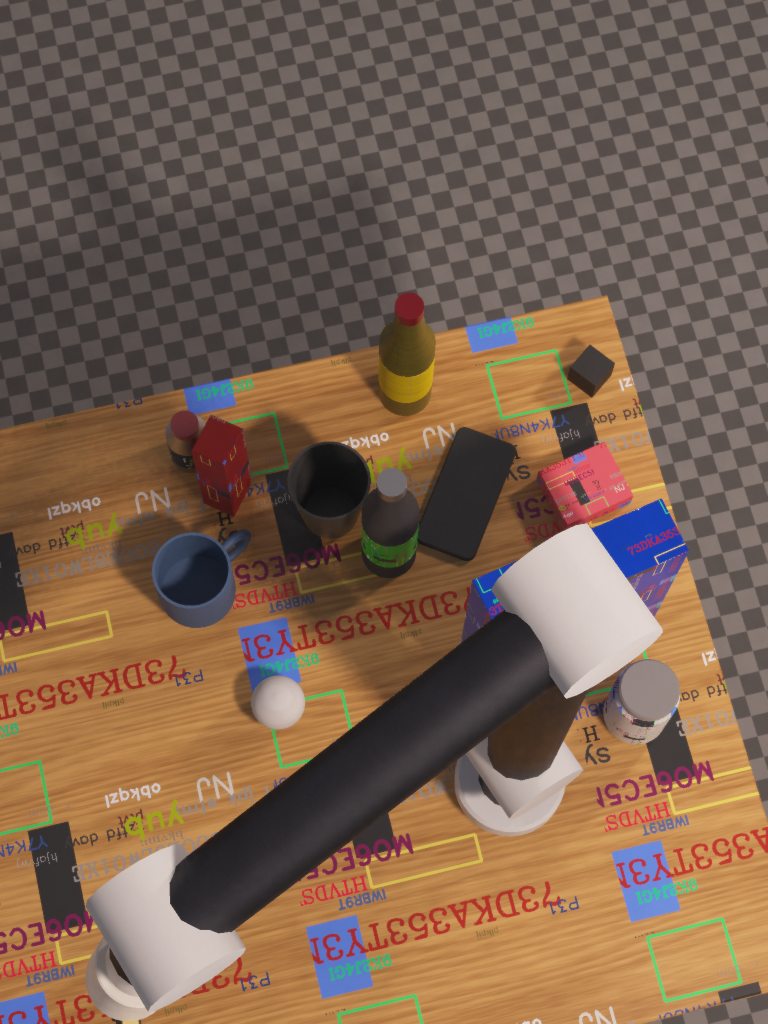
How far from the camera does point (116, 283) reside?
3.08 meters

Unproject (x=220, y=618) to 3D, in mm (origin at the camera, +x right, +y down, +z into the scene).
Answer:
(-176, 115, 2130)

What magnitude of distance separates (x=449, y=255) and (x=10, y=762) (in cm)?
131.1

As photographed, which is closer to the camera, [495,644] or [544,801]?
[495,644]

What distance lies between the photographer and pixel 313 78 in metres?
3.19

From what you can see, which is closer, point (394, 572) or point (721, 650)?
point (394, 572)

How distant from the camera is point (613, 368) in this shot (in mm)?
2210

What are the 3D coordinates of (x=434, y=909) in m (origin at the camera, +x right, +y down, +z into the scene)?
(0.052, 0.411, 2.039)

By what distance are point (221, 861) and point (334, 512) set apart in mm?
733

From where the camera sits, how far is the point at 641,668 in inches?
78.69

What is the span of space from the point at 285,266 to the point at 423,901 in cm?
132.4

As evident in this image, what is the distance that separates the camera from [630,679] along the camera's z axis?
6.546 ft

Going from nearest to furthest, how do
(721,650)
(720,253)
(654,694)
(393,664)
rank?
(654,694)
(393,664)
(721,650)
(720,253)

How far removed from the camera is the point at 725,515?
2.96m

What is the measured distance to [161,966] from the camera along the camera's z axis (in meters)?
1.49

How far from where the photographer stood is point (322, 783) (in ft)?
4.82

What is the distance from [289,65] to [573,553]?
1953 mm
